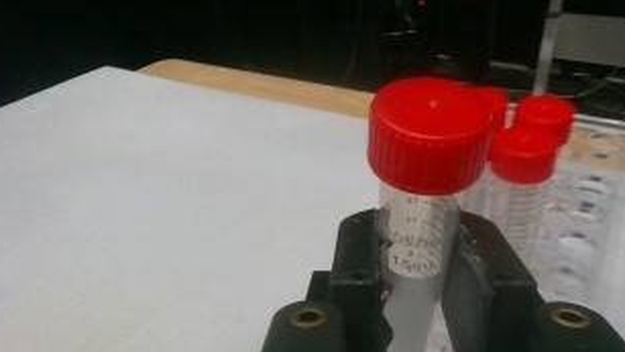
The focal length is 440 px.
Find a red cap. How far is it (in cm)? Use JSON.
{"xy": [428, 121], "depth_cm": 5.9}
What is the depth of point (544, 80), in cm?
156.9
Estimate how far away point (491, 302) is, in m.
0.07
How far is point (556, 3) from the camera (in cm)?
141.4
